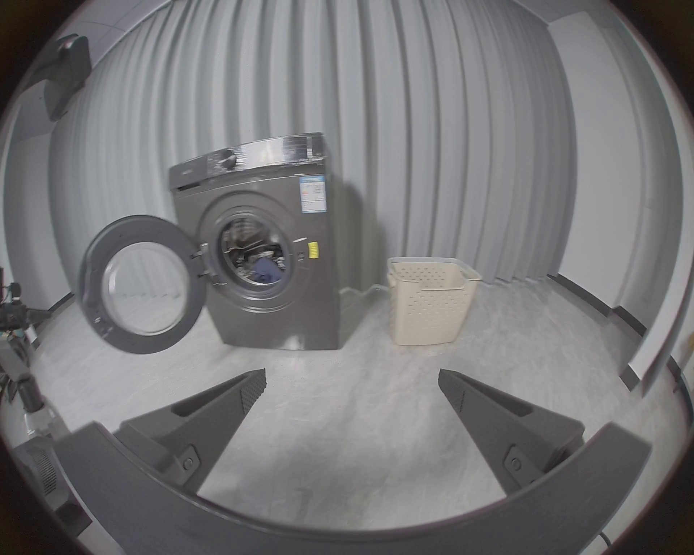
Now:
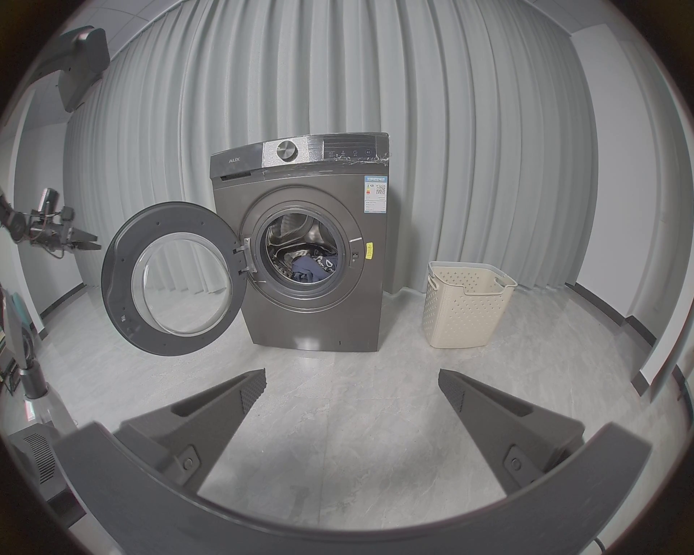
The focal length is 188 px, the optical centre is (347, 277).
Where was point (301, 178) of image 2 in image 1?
[244, 184]
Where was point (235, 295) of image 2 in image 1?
[193, 297]
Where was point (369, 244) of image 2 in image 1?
[312, 243]
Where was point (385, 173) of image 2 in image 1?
[320, 173]
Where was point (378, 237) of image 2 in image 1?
[322, 236]
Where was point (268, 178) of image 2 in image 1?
[215, 186]
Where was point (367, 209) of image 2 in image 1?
[305, 210]
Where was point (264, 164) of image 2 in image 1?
[211, 173]
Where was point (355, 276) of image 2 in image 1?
[303, 275]
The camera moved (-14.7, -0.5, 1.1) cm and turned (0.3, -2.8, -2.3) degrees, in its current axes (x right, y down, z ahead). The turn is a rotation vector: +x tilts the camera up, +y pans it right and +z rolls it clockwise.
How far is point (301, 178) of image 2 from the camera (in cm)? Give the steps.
In image 1: (244, 184)
Lens distortion: too large to triangulate
Depth by eye ≈ 51.2 cm
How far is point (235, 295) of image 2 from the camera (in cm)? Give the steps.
In image 1: (193, 297)
Lens distortion: too large to triangulate
Depth by eye ≈ 58.7 cm
